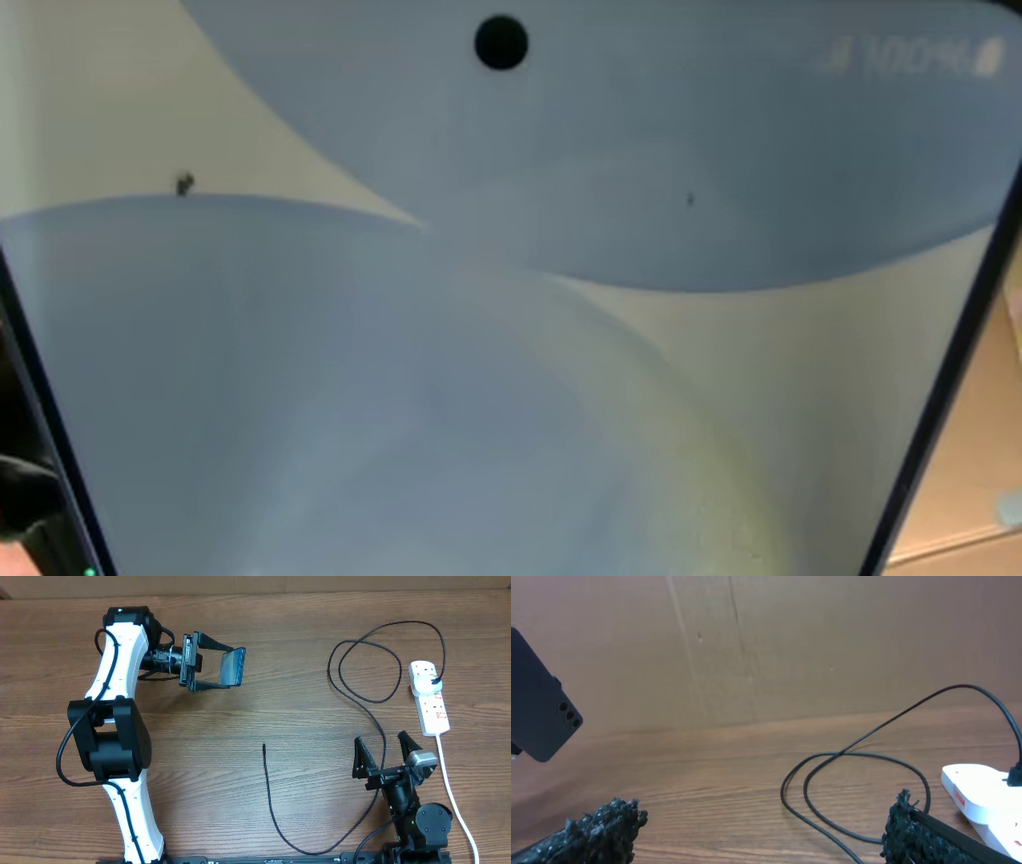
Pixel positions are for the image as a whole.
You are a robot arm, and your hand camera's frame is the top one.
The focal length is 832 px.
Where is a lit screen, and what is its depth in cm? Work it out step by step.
Location: (503, 424)
Edge pixels: (25, 382), (958, 385)
Apparent size = sqrt((958 - 25)**2 + (385 - 382)**2) = 933 px
Actual size ~ 7.7 cm
Depth = focal length * actual size / apparent size = 832 * 7.7 / 933 = 6.9 cm
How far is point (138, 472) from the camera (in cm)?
7.3
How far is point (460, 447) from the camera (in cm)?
7.1
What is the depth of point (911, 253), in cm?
6.2
